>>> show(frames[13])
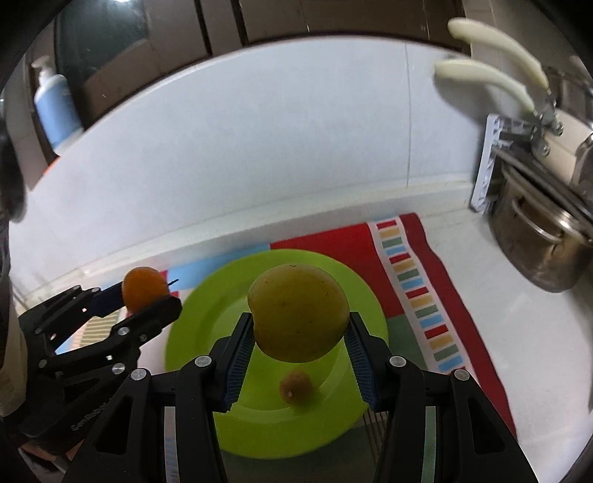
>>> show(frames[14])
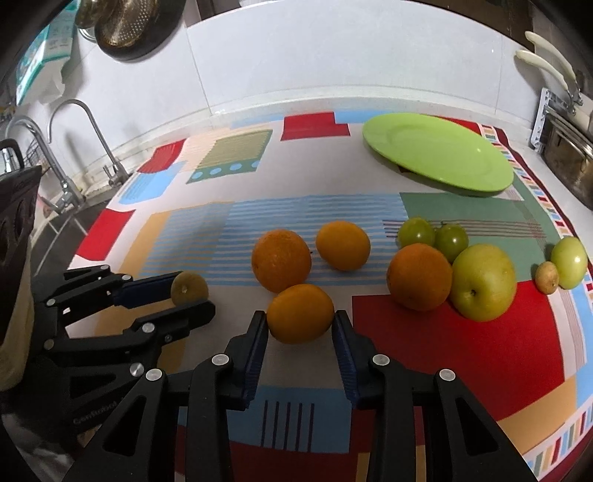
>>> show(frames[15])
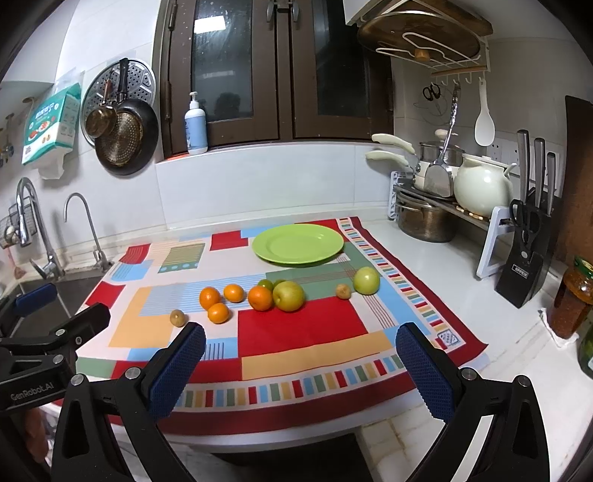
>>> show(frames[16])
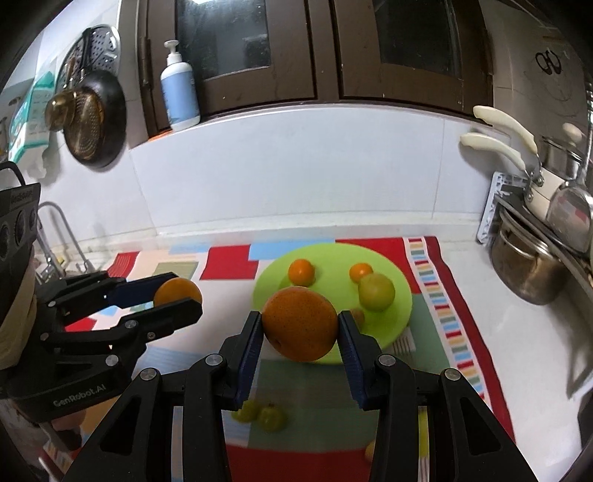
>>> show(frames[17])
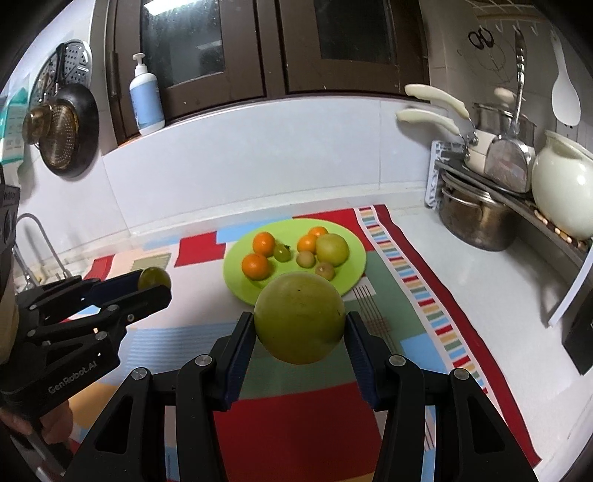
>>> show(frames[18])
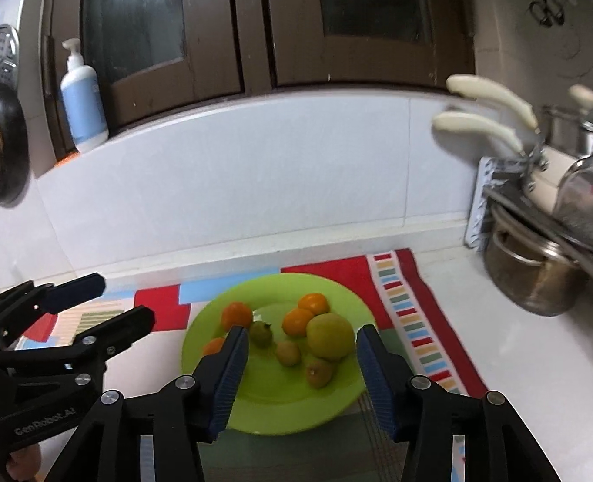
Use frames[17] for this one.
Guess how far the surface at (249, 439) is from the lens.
15.9 centimetres.
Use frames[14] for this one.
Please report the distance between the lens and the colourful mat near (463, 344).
11.0 centimetres.
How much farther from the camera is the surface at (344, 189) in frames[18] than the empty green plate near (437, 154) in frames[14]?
12.5 centimetres.
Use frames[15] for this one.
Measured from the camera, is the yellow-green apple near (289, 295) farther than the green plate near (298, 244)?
No.
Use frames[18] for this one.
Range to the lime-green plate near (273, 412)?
20.9 centimetres.
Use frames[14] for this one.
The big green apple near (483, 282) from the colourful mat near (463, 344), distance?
4.5 centimetres.
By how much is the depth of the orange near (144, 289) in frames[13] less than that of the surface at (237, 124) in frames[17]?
22.8 centimetres.
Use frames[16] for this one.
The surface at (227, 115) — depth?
35.1 centimetres.
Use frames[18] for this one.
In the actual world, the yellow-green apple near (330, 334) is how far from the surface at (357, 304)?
7.5 centimetres.
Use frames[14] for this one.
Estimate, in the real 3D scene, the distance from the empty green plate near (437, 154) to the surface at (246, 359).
31.0 centimetres.
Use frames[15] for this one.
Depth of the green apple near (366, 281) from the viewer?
37.8 centimetres.
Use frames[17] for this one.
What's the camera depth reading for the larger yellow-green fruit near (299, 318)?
9.7 centimetres.
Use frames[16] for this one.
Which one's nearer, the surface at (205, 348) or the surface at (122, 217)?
The surface at (205, 348).
